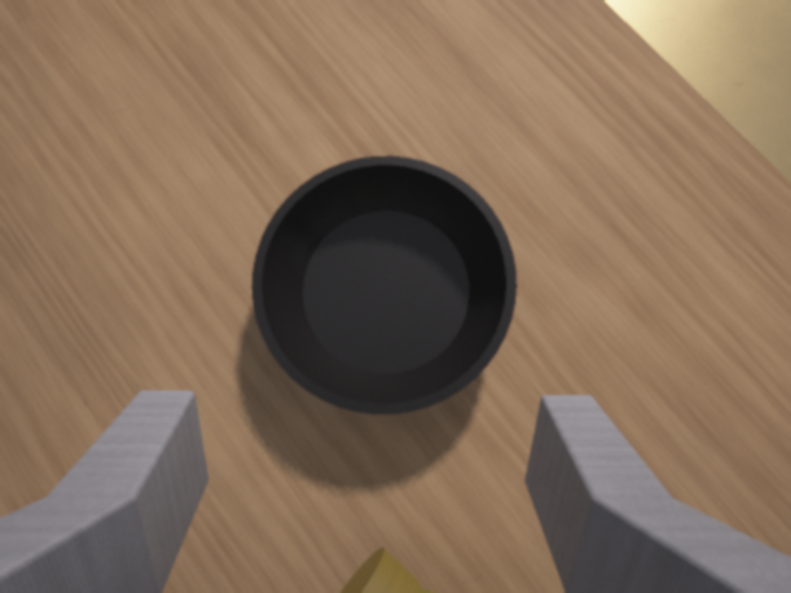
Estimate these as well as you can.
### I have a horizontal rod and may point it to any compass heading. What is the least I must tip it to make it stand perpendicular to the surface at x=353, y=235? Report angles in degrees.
90

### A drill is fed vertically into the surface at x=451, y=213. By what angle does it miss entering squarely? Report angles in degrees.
58

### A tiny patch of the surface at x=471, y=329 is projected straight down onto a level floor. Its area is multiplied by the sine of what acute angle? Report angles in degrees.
34

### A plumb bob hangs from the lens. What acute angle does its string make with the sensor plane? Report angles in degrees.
79

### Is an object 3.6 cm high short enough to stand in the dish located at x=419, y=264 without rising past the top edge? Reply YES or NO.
NO

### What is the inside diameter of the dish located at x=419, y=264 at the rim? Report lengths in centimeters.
7.9

